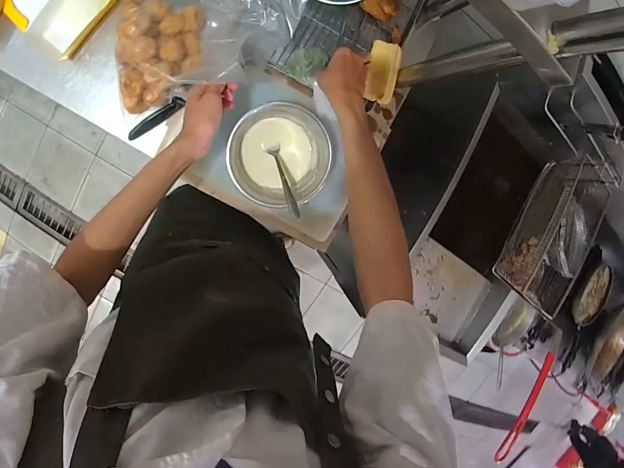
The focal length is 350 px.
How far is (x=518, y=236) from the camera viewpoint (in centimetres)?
73.6

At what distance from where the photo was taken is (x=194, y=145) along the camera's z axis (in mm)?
443

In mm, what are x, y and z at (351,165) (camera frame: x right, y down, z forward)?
(55, -91, 468)

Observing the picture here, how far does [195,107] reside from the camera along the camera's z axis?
1.446 feet

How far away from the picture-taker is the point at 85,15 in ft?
1.518

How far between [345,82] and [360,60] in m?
0.064

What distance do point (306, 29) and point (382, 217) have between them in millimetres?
394

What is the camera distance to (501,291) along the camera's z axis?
3.007 feet

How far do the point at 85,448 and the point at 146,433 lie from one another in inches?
1.56

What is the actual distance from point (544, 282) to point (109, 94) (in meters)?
1.423

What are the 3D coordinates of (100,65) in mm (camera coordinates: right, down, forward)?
(-375, -305, 501)

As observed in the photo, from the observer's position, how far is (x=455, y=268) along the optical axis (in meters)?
0.874

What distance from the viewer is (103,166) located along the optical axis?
1313 millimetres

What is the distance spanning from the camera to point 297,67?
21.08 inches

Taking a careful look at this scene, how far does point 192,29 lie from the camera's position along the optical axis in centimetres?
51.2

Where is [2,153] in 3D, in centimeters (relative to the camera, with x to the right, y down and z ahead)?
(-151.7, -37.3, 121.1)

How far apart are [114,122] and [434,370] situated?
63.9 cm
